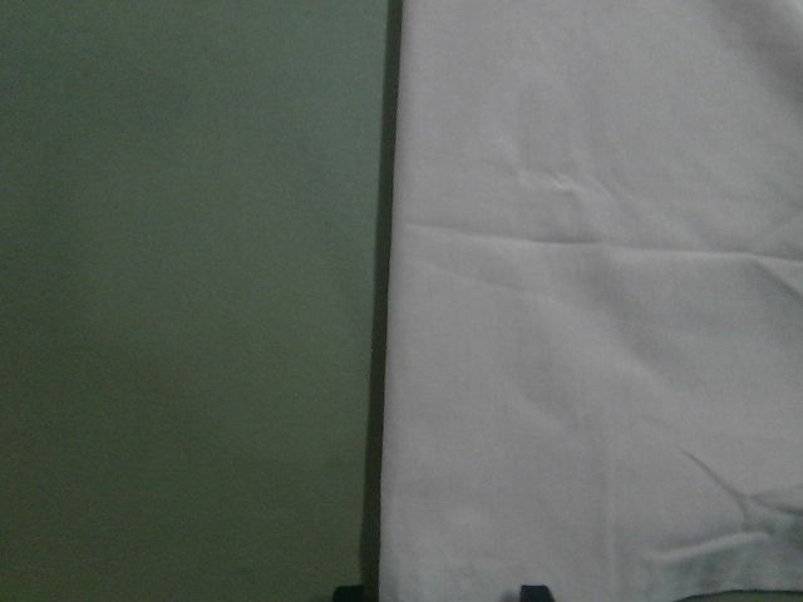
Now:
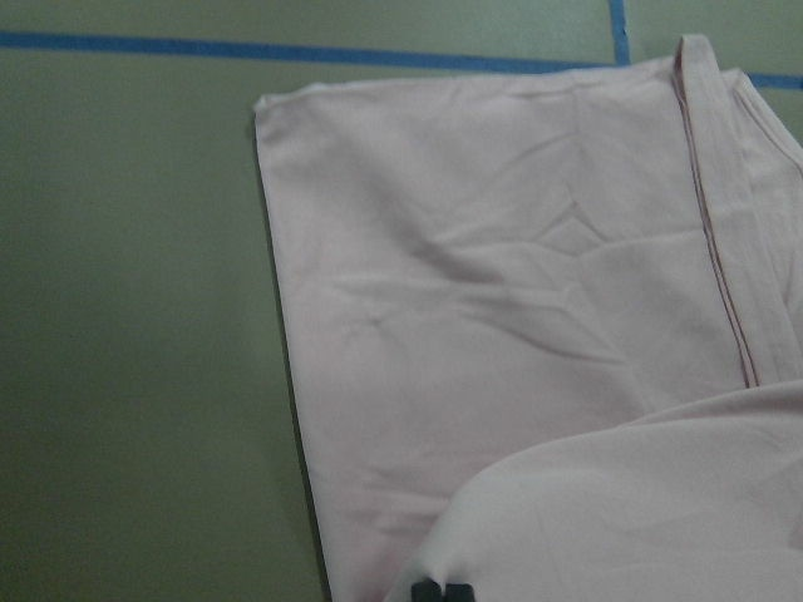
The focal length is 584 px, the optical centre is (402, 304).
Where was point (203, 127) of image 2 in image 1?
out of view
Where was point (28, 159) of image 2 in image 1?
out of view
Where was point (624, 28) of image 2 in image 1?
out of view
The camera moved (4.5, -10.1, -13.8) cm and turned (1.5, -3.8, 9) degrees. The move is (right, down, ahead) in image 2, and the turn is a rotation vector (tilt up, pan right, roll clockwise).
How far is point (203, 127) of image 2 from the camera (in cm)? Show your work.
Same point in image 1: out of view, so can't triangulate
Depth: about 33.3 cm
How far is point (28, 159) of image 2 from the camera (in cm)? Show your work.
Same point in image 1: out of view, so can't triangulate
Depth: about 31.8 cm
